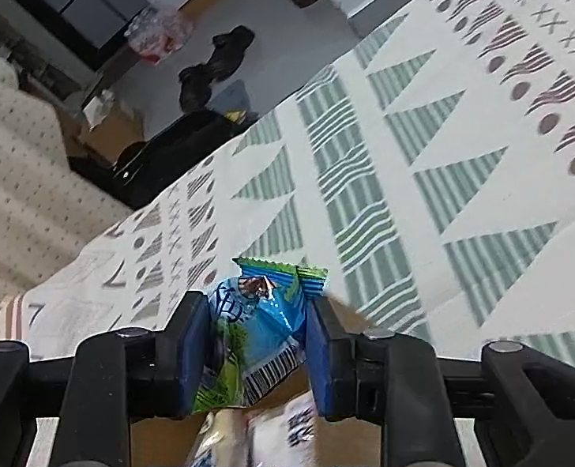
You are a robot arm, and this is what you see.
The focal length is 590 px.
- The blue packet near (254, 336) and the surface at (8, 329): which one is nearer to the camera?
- The closer one is the blue packet near (254, 336).
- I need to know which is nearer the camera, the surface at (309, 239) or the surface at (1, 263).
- The surface at (309, 239), it seems.
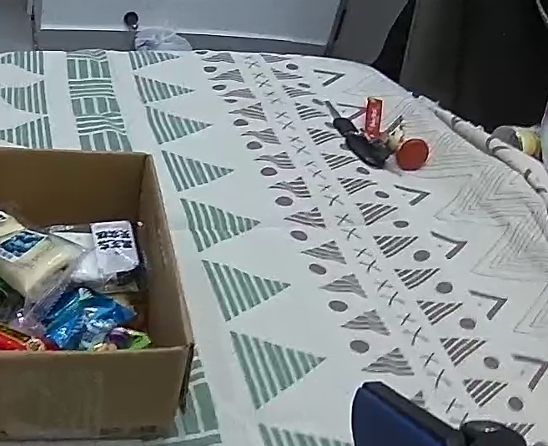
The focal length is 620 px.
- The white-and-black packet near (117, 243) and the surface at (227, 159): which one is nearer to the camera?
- The closer one is the white-and-black packet near (117, 243).
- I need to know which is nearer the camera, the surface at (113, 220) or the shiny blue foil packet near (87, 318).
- The shiny blue foil packet near (87, 318), it seems.
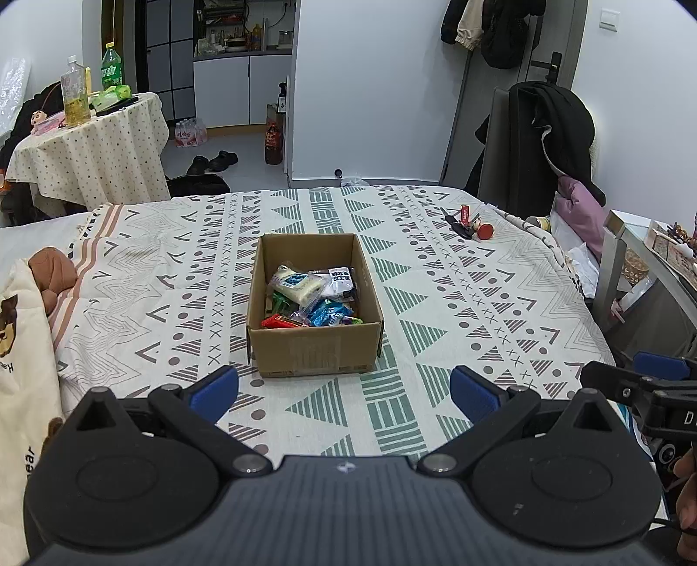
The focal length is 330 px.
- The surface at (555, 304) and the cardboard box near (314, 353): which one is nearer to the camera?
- The closer one is the cardboard box near (314, 353).
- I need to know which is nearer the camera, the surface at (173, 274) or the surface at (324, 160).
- The surface at (173, 274), it seems.
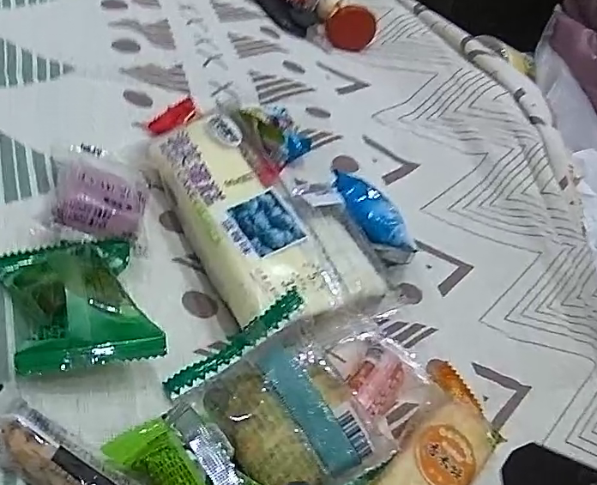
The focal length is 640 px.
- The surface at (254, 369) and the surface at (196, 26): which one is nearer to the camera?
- The closer one is the surface at (254, 369).
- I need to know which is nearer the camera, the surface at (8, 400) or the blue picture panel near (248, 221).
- The surface at (8, 400), it seems.
